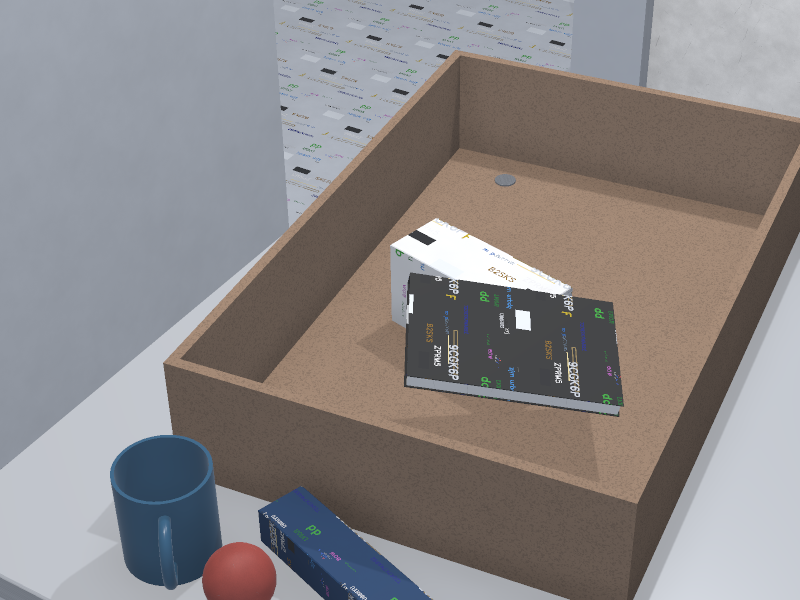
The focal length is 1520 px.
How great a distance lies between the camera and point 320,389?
4.553 ft

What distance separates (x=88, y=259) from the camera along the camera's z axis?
1709 millimetres

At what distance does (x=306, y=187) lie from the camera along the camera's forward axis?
2939 millimetres

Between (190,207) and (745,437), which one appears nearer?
(745,437)

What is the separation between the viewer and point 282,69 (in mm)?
3330

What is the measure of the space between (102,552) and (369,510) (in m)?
0.219

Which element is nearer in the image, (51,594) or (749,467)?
(51,594)

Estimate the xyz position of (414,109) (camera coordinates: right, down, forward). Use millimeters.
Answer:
(15, -197, 1576)

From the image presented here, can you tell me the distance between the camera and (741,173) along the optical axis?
159.2 cm

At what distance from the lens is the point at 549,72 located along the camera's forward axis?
1.625 metres

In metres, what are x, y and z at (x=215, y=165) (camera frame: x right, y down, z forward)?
(-0.226, -0.165, 1.869)

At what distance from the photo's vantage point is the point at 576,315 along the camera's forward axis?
1316 millimetres

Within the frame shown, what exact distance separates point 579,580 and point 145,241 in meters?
0.814

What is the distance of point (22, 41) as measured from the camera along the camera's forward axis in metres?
1.512

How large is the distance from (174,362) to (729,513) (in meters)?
0.472

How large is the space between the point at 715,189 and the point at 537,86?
219mm

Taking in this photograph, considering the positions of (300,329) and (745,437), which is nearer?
(745,437)
